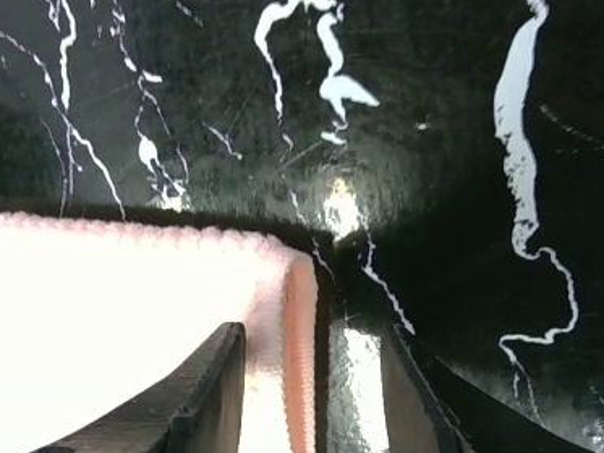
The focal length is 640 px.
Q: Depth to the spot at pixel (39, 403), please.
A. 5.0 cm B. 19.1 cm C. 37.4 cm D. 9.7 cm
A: B.
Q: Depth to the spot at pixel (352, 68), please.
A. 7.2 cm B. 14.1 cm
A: B.
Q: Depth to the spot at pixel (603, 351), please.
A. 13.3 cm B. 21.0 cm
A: A.
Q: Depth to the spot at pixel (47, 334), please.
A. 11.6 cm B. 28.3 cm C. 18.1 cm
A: C.
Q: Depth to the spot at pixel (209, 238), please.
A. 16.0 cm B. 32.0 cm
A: A.
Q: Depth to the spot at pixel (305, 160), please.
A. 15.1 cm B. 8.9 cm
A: A.
